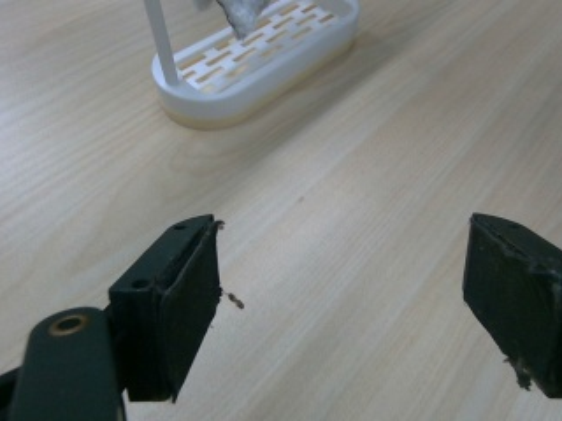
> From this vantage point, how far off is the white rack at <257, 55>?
267 mm.
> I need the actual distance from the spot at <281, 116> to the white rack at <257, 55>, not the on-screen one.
52 mm.
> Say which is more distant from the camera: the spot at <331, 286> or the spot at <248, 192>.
The spot at <248, 192>.
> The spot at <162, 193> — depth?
217 mm.
